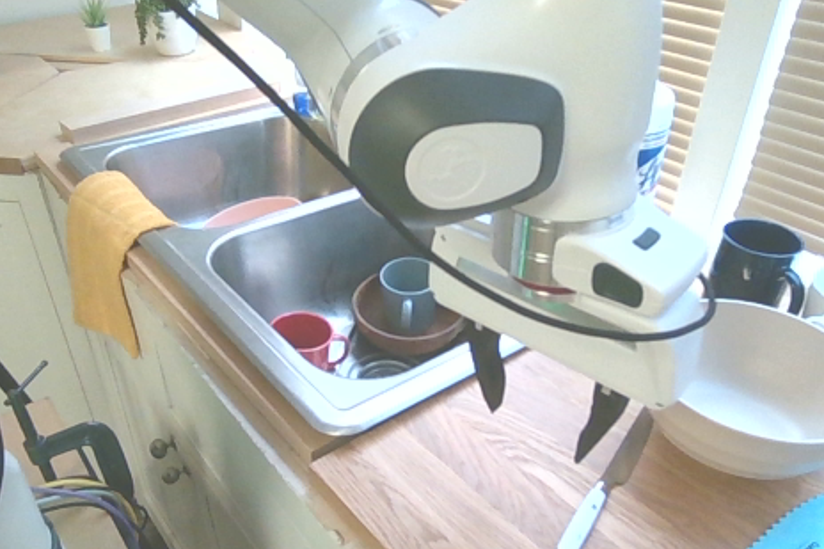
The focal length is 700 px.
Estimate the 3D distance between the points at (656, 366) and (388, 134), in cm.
21.8
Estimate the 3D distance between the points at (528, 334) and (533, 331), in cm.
0.7
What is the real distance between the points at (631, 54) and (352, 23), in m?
0.156
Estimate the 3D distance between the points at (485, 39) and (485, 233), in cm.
16.4
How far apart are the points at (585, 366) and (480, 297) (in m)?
0.090
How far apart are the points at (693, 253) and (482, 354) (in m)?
0.189
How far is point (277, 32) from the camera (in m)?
0.409
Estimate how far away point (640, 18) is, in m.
0.334
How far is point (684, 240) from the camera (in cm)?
41.0
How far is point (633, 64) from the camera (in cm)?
34.5
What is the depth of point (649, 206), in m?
0.426
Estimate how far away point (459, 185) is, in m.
0.348
